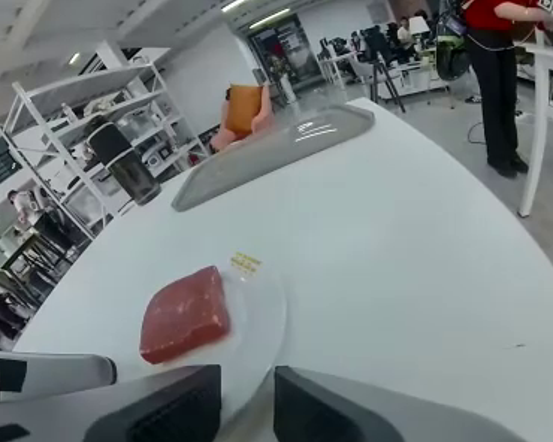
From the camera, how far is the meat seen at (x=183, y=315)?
It's 13 cm away.
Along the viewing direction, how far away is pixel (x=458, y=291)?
Pixel (x=458, y=291) sits about 10 cm away.
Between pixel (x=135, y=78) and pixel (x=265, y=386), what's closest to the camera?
Pixel (x=265, y=386) is closer.
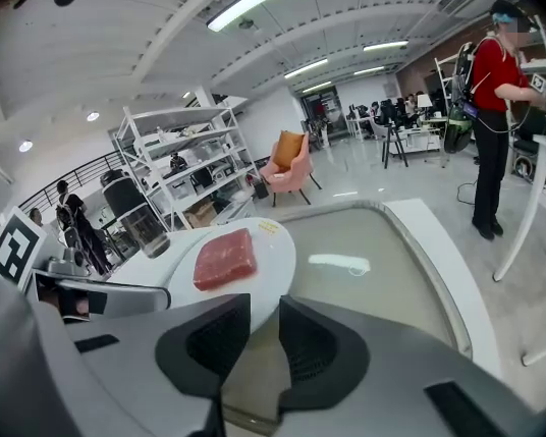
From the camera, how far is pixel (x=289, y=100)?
It's 456 cm away.
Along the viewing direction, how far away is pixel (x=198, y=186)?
Pixel (x=198, y=186) sits about 205 cm away.
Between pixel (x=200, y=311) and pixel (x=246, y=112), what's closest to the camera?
Pixel (x=200, y=311) is closer.
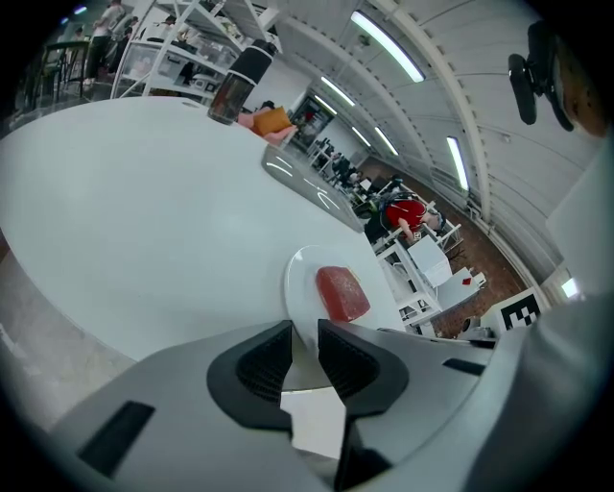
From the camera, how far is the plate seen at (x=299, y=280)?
It's 14 cm away.
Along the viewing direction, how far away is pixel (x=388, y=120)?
Pixel (x=388, y=120) sits about 314 cm away.
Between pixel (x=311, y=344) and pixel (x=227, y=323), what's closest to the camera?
Pixel (x=227, y=323) is closer.
